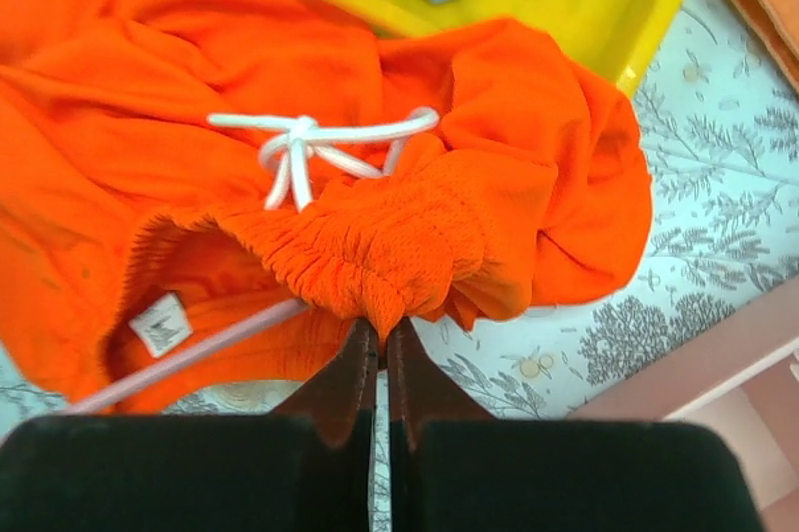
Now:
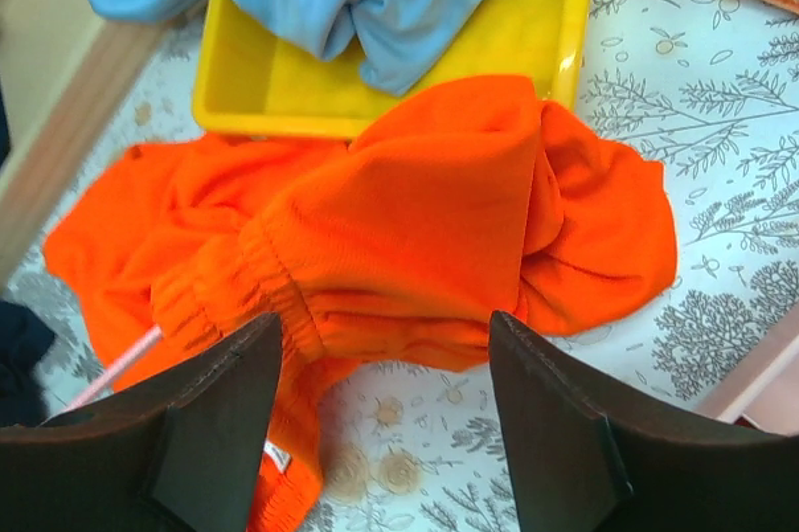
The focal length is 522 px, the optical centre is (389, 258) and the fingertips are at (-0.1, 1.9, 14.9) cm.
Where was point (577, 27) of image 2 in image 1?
[656, 37]
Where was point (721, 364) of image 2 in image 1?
[630, 363]
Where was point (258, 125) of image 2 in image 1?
out of view
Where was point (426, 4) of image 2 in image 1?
out of view
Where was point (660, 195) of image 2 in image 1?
[649, 207]
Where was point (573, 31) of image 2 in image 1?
[651, 40]
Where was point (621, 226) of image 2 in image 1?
[610, 225]
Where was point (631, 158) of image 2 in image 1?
[641, 166]
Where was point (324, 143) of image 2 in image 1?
[342, 17]
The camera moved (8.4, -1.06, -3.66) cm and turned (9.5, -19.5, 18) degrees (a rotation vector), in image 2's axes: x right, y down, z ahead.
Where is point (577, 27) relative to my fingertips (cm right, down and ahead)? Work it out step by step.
Same point in image 1: (656, 37)
Lens distortion: small
Without the rotation = (656, 37) rotated by (-9.5, 19.5, -18) degrees = (808, -19)
Parallax in x = 808 - 577 = 231 px
Pixels from centre = 808 - 389 = 419 px
Depth = (focal length · move right - pixels from centre · move ahead) / parallax = (522 · 8.4 - 419 · (-3.66)) / 231 = (4384.8 - (-1533.54)) / 231 = 5918.34 / 231 = 25.6 cm
Right of the camera ≈ 9.3 cm
Down from the camera ≈ -11.5 cm
From the fingertips = (right, down, depth) - fingertips = (9.3, -11.5, 25.6) - (-0.1, 1.9, 14.9) = (9.4, -13.4, 10.7) cm
If I closed now, would that point be between the fingertips? no
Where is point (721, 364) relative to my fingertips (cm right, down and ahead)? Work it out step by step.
Same point in image 1: (630, 363)
Lens distortion: small
Without the rotation = (630, 363) rotated by (-9.5, 19.5, -18) degrees = (962, 358)
Parallax in x = 962 - 721 = 241 px
Pixels from centre = 962 - 389 = 573 px
Depth = (focal length · move right - pixels from centre · move ahead) / parallax = (522 · 8.4 - 573 · (-3.66)) / 241 = (4384.8 - (-2097.18)) / 241 = 6481.98 / 241 = 26.9 cm
Right of the camera ≈ 17.4 cm
Down from the camera ≈ 5.5 cm
From the fingertips = (right, down, depth) - fingertips = (17.4, 5.5, 26.9) - (-0.1, 1.9, 14.9) = (17.5, 3.6, 12.0) cm
If I closed now, would that point be between the fingertips? no
